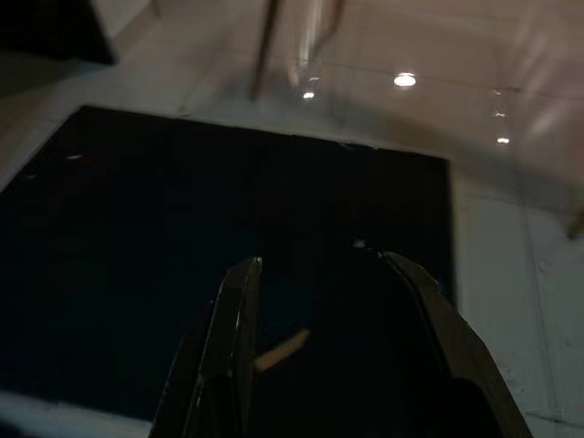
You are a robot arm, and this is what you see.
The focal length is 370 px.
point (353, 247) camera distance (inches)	37
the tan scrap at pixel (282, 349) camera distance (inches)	31
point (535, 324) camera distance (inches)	36
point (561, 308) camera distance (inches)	37
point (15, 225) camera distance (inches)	37
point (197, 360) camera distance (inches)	3
